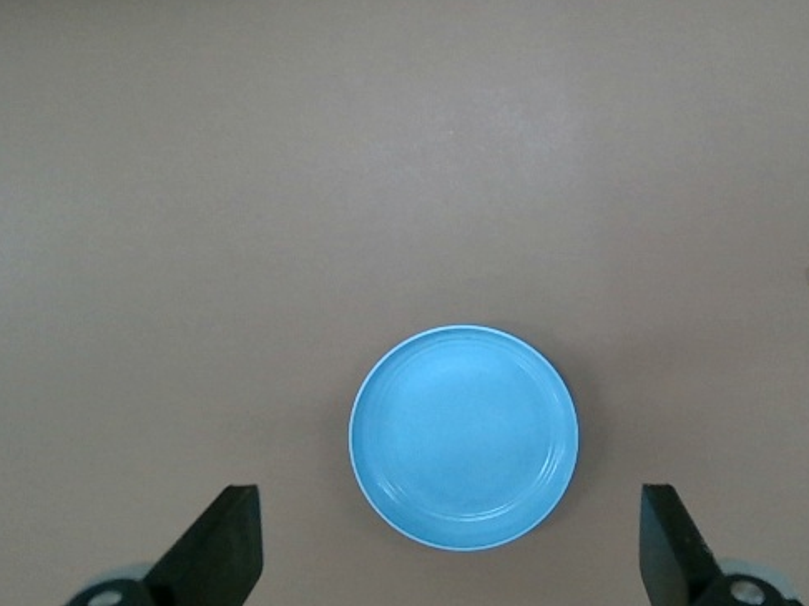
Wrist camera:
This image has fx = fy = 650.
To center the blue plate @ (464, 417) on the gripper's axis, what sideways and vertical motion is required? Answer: 1.6 cm left, 11.8 cm down
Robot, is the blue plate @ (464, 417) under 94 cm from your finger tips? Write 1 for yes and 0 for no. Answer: 1
